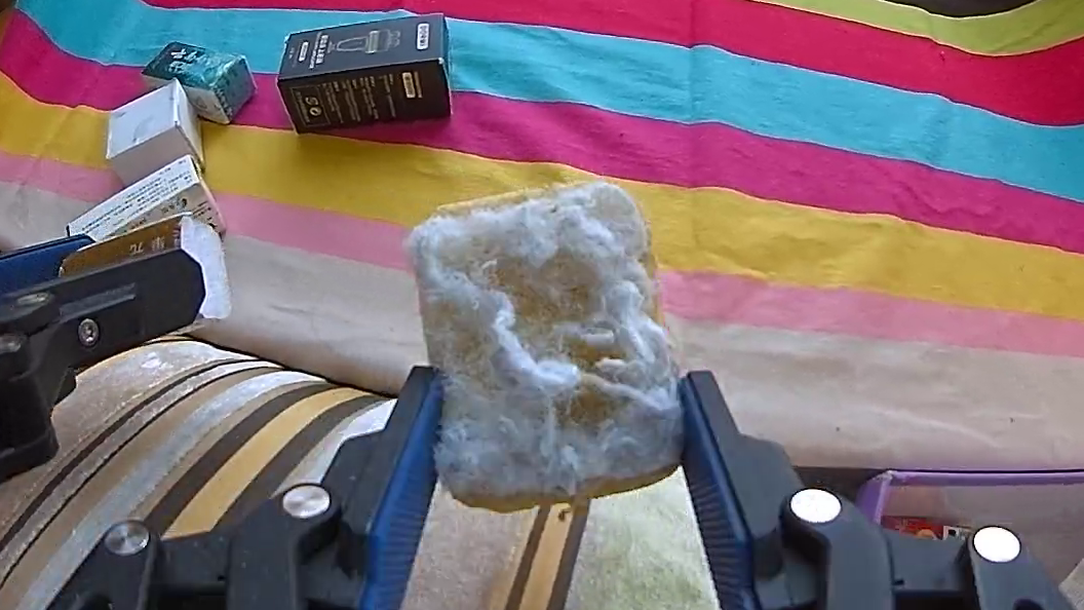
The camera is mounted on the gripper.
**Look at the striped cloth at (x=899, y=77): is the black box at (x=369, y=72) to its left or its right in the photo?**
left

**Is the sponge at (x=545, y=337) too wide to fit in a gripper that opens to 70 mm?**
no

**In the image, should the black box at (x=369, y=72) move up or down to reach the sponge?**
down

